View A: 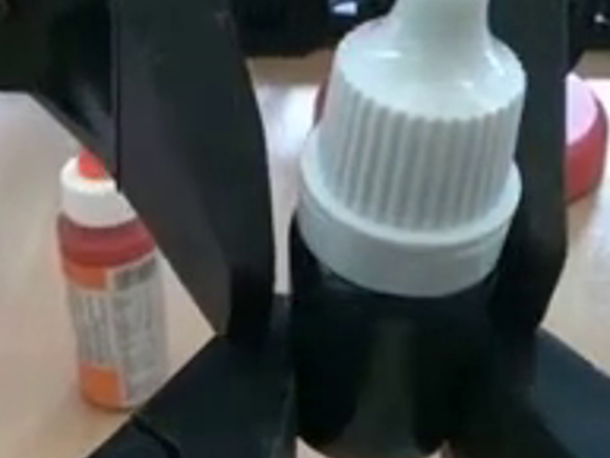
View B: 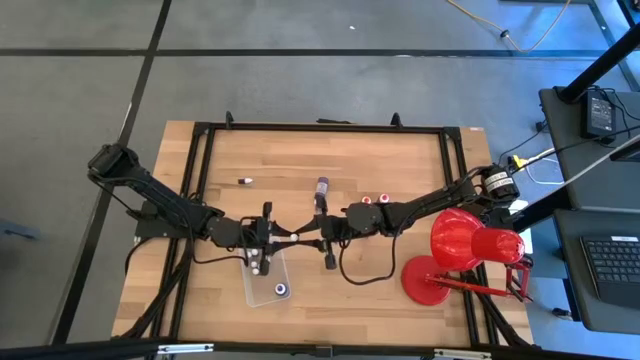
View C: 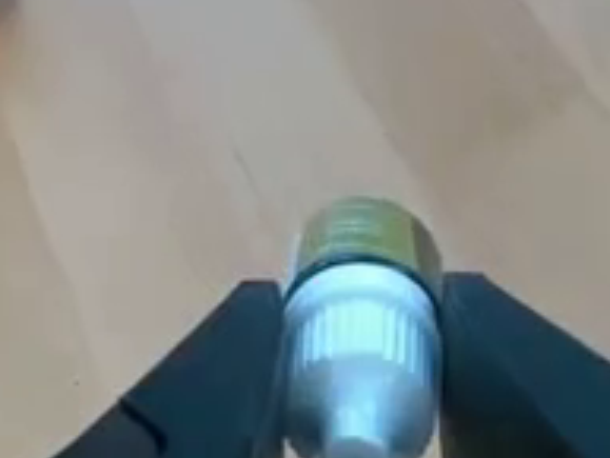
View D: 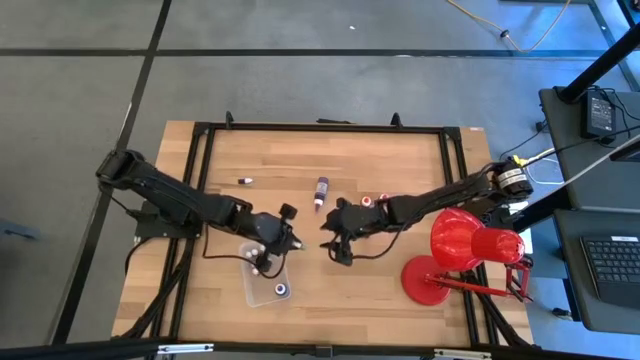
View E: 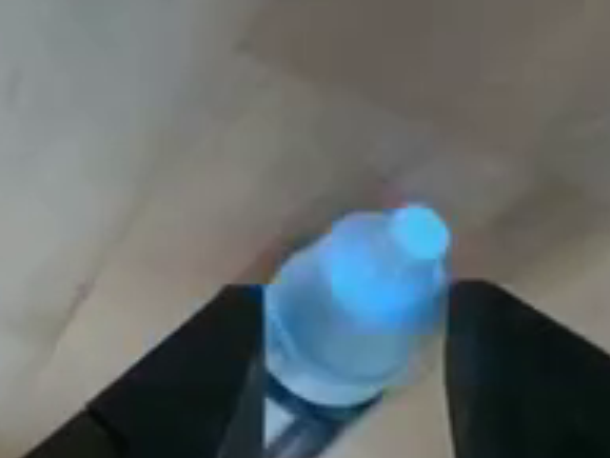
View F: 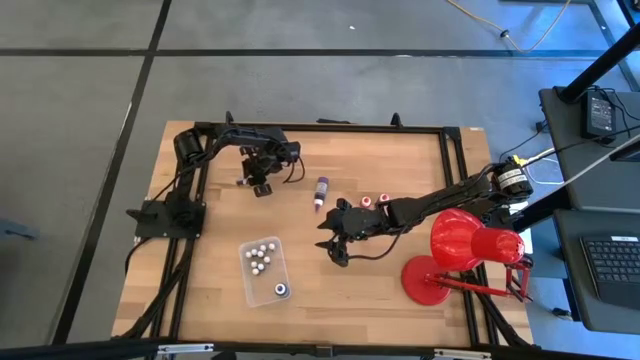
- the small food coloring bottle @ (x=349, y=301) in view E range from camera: 0.11m
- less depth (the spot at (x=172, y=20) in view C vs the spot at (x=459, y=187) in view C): the spot at (x=459, y=187) in view C
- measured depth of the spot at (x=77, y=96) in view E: 0.10m
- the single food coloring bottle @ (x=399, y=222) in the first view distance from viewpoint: 0.08m
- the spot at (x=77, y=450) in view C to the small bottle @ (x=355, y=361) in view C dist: 0.03m
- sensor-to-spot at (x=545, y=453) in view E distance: 0.08m
